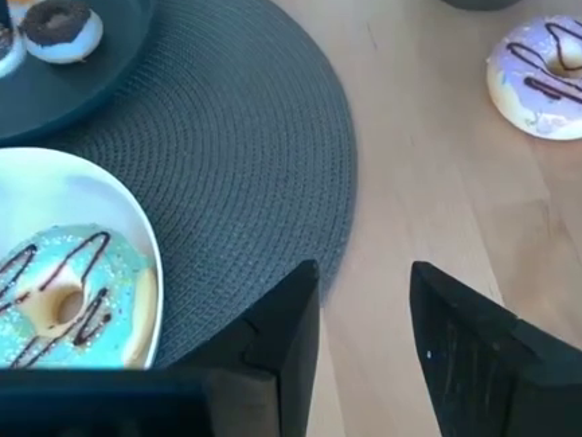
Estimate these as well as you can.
For the jaws to reach the lilac-iced donut near (562, 73), they need to travel thirteen centimetres to the right, four centimetres up and seventeen centimetres forward.
To be level with the tiny sprinkled donut near (78, 258), the gripper must still advance nine centimetres.
The side of the gripper that the tiny sprinkled donut near (78, 258) is on is the left.
